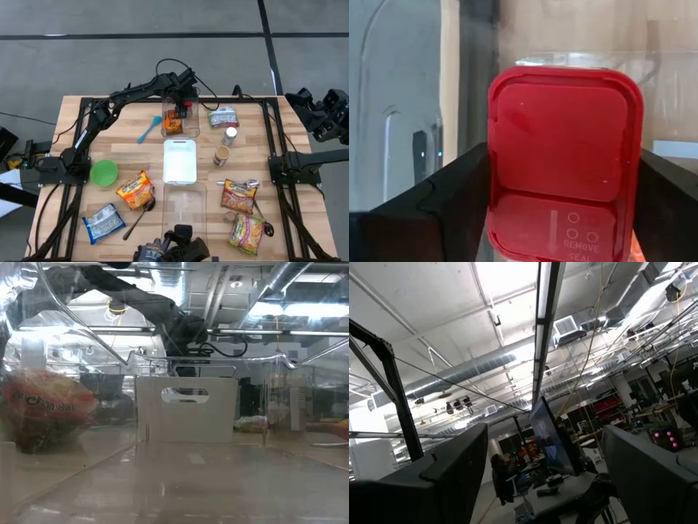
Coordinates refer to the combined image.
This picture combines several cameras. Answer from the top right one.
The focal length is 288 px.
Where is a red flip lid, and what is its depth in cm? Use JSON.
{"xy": [566, 134], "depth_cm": 8.7}
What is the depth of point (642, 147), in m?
0.174
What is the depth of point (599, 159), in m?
0.085
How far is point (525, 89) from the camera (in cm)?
8.9
